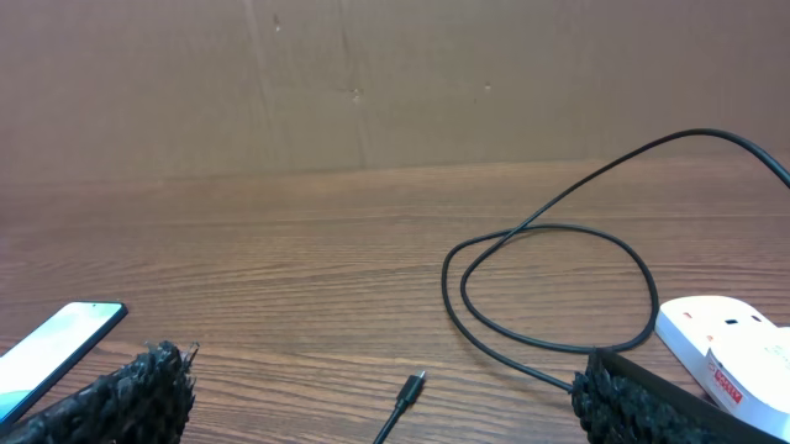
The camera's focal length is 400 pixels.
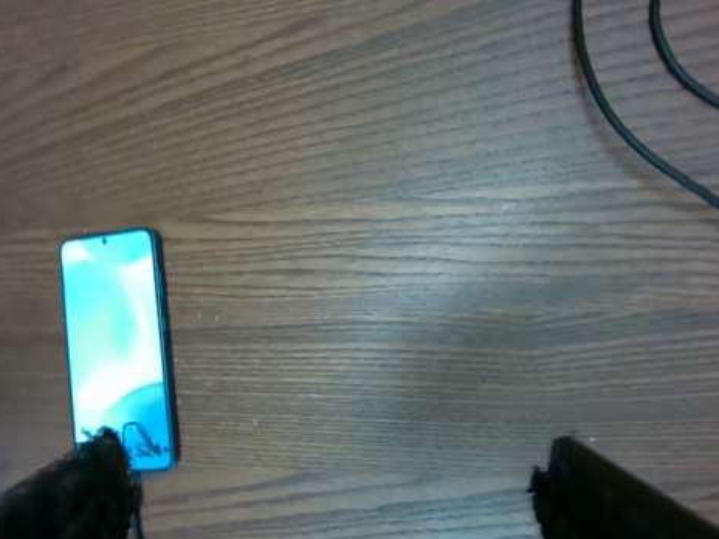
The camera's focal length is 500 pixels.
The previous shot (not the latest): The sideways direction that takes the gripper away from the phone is right.
